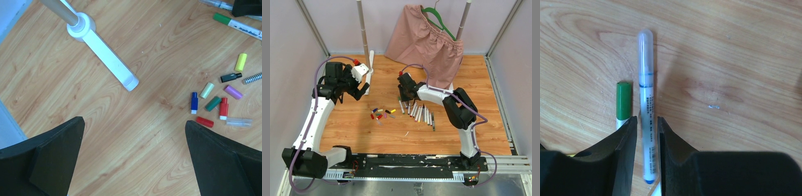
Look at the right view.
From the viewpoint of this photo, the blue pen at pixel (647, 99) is 5.7 in away.
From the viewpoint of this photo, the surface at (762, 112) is 5.9 in away.
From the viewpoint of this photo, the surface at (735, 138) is 6.2 in away.
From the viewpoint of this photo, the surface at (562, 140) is 6.7 in away.
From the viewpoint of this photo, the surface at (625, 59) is 5.7 in away.
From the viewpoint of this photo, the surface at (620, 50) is 5.6 in away.
